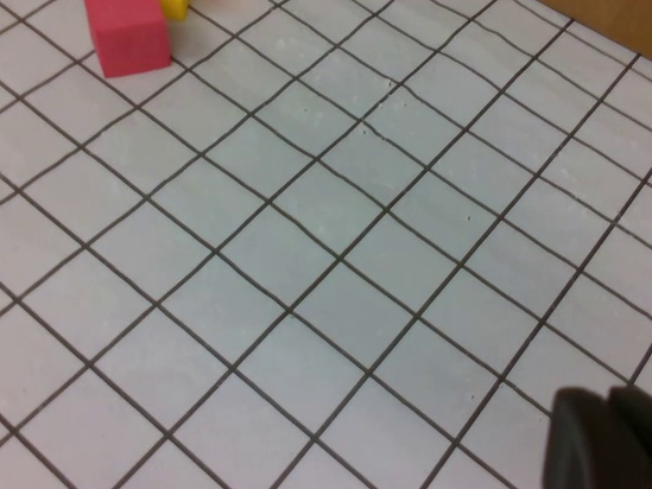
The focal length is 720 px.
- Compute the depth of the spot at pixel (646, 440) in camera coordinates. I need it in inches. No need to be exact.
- In this image, the depth of the spot at pixel (646, 440) is roughly 4 in.
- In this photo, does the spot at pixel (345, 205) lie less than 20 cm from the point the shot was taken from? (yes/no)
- no
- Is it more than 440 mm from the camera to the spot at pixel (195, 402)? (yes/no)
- no
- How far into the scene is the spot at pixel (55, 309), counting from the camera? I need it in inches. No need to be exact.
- Measured from the camera, the spot at pixel (55, 309) is 13 in away.
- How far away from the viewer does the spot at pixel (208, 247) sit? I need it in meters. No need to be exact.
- Seen from the camera, the spot at pixel (208, 247) lies at a depth of 0.35 m.
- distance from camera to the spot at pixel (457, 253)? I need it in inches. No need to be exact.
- The spot at pixel (457, 253) appears at a camera distance of 15 in.
